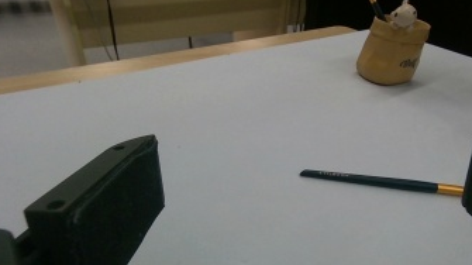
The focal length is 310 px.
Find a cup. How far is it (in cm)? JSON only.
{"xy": [393, 45], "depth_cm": 38.6}
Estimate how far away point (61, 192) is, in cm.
6.2
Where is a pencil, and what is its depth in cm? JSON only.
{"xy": [389, 182], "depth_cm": 24.4}
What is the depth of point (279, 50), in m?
0.500
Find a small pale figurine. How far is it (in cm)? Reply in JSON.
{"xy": [403, 16], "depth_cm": 36.0}
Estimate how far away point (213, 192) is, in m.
0.224
